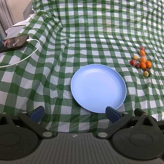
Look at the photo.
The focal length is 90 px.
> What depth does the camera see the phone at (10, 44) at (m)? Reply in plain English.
It's about 0.227 m away.
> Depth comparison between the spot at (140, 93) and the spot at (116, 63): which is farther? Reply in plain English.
Farther: the spot at (116, 63)
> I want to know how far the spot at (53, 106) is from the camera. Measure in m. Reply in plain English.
Maybe 0.275 m.
